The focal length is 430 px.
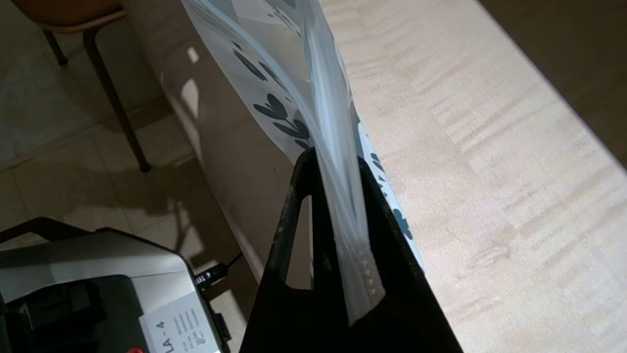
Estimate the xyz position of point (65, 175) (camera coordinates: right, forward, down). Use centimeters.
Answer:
(-62.3, 104.7, -0.2)

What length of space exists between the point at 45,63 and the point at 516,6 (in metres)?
1.264

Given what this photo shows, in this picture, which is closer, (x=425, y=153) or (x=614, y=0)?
(x=425, y=153)

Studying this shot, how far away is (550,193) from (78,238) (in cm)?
74.0

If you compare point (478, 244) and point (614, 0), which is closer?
point (478, 244)

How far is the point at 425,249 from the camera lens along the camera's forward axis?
8.95 inches

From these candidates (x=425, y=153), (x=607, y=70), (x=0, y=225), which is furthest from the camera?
(x=0, y=225)

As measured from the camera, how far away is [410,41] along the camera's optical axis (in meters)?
0.279

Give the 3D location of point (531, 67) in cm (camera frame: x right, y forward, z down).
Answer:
(14.0, 27.8, -7.0)

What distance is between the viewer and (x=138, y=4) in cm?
28.8

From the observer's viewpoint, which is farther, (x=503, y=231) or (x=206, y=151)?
(x=206, y=151)

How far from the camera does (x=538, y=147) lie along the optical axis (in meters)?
0.256

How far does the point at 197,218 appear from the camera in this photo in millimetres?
1029

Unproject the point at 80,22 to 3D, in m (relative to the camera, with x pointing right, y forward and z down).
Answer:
(-0.359, 0.639, -0.238)

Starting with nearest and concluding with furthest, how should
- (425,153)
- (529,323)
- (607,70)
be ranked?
(529,323) → (425,153) → (607,70)

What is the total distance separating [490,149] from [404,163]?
5.3cm

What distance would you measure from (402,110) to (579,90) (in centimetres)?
11.7

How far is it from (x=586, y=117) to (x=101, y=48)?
4.082 ft

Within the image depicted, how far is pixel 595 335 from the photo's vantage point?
0.218 m

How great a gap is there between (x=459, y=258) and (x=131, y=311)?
2.029 ft

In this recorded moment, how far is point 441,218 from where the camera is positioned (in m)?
0.235

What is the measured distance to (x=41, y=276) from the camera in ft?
2.275

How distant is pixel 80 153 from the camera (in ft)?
3.519
